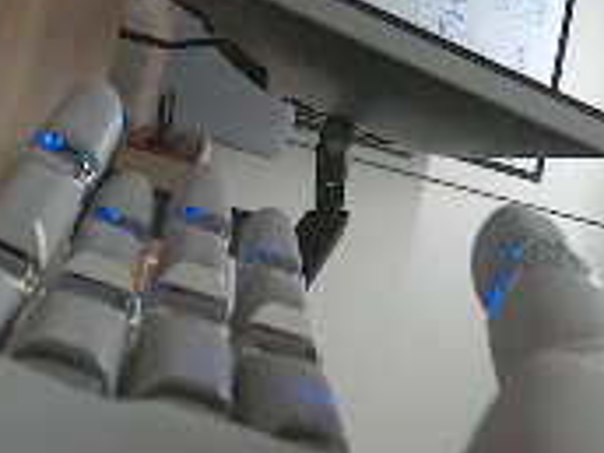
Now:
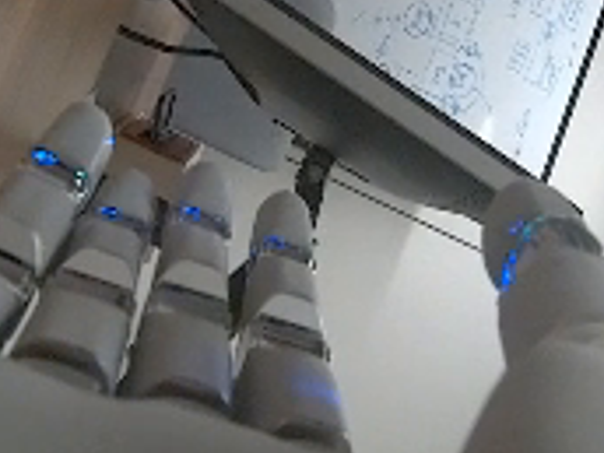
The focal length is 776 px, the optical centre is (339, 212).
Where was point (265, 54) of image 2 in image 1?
[269, 24]
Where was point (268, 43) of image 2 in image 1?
[272, 11]
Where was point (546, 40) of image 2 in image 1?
out of view
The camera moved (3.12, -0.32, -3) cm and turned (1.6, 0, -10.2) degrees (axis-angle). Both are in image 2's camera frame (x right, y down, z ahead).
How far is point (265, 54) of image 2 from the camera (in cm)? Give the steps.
In image 1: (269, 24)
Lens distortion: small, but non-square pixels can throw off triangulation
Depth ≈ 61.9 cm
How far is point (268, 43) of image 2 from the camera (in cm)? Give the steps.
In image 1: (272, 11)
Lens distortion: small, but non-square pixels can throw off triangulation
Depth ≈ 59.0 cm
